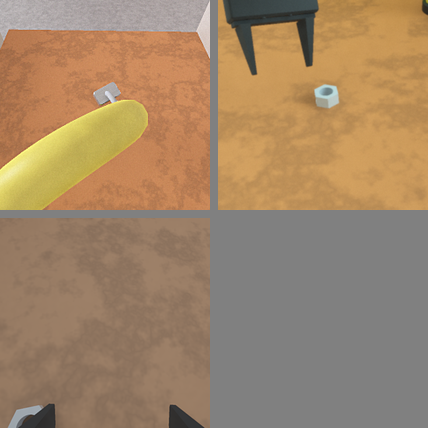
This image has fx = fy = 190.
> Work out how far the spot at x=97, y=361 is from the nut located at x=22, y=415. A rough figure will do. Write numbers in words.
Eight centimetres
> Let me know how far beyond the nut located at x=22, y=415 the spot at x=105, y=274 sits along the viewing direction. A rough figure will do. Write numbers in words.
Nine centimetres
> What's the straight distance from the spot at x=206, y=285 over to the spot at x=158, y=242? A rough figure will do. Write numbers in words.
Ten centimetres
